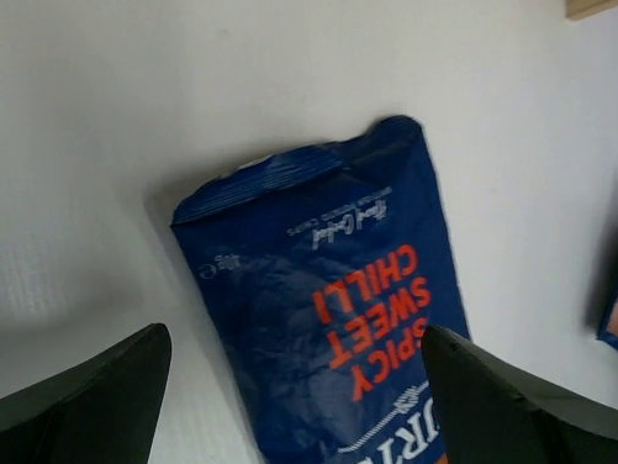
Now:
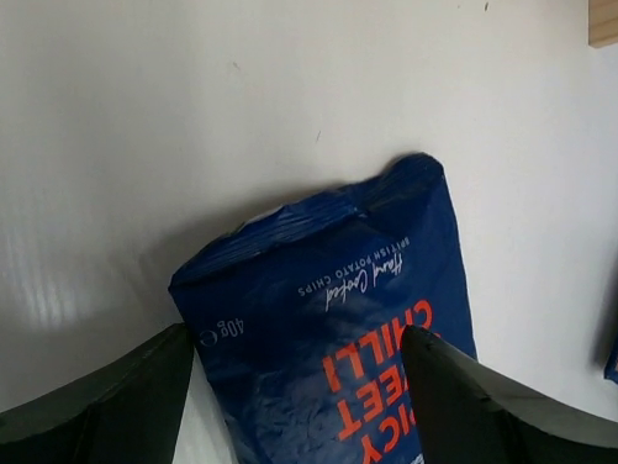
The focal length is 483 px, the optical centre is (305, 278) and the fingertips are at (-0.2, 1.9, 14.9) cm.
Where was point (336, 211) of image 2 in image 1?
[322, 163]
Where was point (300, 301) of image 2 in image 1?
[290, 240]
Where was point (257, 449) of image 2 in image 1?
[255, 376]
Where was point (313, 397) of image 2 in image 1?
[305, 328]
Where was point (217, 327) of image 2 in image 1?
[215, 261]
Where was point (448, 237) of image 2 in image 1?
[429, 190]
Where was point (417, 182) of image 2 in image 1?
[398, 139]
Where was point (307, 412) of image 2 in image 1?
[300, 341]
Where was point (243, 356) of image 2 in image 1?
[239, 287]
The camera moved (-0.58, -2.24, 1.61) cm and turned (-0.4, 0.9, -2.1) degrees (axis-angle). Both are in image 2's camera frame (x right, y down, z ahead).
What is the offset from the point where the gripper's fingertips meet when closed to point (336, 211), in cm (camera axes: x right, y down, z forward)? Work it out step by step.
In image 1: (322, 163)
Lens distortion: small
With the camera's turn undone = (322, 163) rotated by (0.4, -0.9, 2.1) degrees = (319, 160)
Disparity in y = 160 - 211 = -51 px
Pixels from centre = 160 - 278 = -118 px
Depth = (focal length × move down - pixels from centre × move ahead) / disparity = (483 × (-2.24) - (-118) × 1.61) / (-51) = (-1081.92 - (-189.98)) / (-51) = -891.94 / (-51) = 17.5 cm
Right of the camera = (x - centre x) × depth / focal length = (336 - 305) × 17.5 / 483 = 1.1 cm
Down from the camera = (y - centre y) × depth / focal length = (211 - 278) × 17.5 / 483 = -2.4 cm
From the fingertips = (right, down, depth) - fingertips = (1.1, -2.4, 17.5) - (-0.2, 1.9, 14.9) = (1.3, -4.3, 2.6) cm
Between the fingers? no
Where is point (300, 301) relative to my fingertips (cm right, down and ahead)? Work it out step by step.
In image 1: (290, 240)
Lens distortion: small
With the camera's turn undone = (290, 240) rotated by (0.4, -0.9, 2.1) degrees = (284, 236)
Disparity in y = 236 - 301 = -65 px
Pixels from centre = 236 - 278 = -42 px
Depth = (focal length × move down - pixels from centre × move ahead) / disparity = (483 × (-2.24) - (-42) × 1.61) / (-65) = (-1081.92 - (-67.62)) / (-65) = -1014.3 / (-65) = 15.6 cm
Right of the camera = (x - centre x) × depth / focal length = (300 - 305) × 15.6 / 483 = -0.2 cm
Down from the camera = (y - centre y) × depth / focal length = (301 - 278) × 15.6 / 483 = 0.7 cm
From the fingertips = (right, down, depth) - fingertips = (-0.2, 0.7, 15.6) - (-0.2, 1.9, 14.9) = (0.0, -1.2, 0.7) cm
Between the fingers? maybe
